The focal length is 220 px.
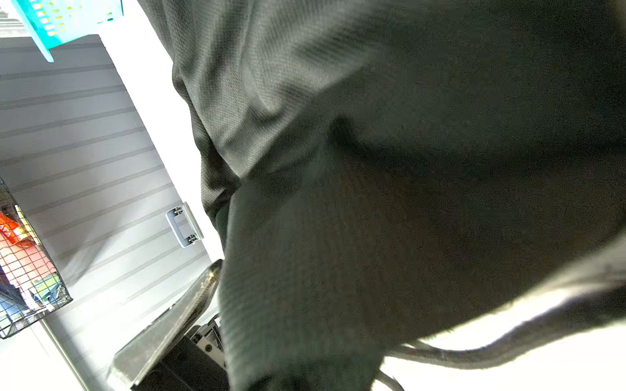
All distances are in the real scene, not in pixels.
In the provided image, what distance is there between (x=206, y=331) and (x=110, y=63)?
0.78m

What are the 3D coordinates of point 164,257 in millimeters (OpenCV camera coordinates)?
(-387, 170, 607)

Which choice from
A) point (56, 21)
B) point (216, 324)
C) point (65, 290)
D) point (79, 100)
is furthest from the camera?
point (79, 100)

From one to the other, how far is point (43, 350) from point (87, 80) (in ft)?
1.95

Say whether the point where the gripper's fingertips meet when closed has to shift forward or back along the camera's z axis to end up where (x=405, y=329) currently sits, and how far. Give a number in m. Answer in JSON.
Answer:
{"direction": "back", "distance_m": 0.041}

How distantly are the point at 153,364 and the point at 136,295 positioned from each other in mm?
618

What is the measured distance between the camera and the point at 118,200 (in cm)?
55.9

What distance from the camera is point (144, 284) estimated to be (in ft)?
1.90

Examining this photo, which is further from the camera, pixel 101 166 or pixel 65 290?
pixel 101 166

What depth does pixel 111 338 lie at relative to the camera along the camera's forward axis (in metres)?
0.54

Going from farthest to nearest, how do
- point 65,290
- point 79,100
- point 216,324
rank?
point 79,100
point 65,290
point 216,324

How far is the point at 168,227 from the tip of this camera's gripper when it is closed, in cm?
64.8

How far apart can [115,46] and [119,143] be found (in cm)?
21.8

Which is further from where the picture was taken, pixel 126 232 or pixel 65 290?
pixel 126 232

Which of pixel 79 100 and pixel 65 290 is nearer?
pixel 65 290

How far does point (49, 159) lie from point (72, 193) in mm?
81

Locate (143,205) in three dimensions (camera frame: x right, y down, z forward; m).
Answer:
(-0.430, 0.033, 0.588)

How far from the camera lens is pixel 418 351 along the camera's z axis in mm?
72

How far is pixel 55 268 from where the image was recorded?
0.44 m

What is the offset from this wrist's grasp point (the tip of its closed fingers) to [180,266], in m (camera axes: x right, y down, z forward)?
(-0.355, 0.147, 0.532)

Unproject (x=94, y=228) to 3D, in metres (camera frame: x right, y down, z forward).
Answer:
(-0.509, 0.082, 0.532)

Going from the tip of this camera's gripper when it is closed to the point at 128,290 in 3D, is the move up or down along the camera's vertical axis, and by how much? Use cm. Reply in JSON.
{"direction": "down", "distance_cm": 18.5}

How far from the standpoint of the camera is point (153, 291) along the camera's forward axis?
590mm

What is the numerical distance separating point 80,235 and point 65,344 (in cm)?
23.2

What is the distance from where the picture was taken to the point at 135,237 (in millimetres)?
574

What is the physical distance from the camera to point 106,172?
550mm

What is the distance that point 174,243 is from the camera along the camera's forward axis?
0.62 metres
